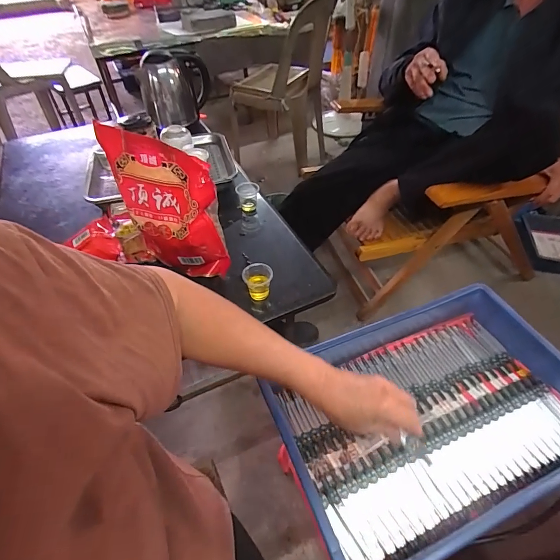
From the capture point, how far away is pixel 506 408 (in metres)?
0.526

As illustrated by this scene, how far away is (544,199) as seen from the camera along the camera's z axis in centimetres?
90.8

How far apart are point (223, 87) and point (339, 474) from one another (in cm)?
215.5

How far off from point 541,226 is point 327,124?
119.9 centimetres

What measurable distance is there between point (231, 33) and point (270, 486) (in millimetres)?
1845

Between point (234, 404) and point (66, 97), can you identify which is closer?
point (234, 404)

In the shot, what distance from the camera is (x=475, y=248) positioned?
1424 mm

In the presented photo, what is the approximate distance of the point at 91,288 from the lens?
0.228 meters

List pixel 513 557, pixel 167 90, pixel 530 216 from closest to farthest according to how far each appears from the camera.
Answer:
1. pixel 513 557
2. pixel 167 90
3. pixel 530 216

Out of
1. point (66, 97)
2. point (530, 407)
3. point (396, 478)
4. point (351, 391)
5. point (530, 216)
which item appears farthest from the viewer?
point (66, 97)

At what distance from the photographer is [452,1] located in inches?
36.62

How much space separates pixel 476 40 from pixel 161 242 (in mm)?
988

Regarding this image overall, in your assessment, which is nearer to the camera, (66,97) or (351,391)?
(351,391)

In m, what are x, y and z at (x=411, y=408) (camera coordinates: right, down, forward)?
(0.142, 0.138, 0.384)

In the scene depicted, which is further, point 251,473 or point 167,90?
point 167,90

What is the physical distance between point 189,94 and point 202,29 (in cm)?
76.6

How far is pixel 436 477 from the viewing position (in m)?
0.471

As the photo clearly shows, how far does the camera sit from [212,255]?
2.066 feet

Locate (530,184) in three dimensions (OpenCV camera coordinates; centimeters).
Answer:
(60.2, -23.0, 85.9)

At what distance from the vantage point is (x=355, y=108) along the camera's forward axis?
3.879ft

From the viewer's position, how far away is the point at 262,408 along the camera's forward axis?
102.6 cm

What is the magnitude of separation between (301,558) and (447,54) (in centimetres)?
132.7

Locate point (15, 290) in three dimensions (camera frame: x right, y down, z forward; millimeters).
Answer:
(-128, 5, 173)
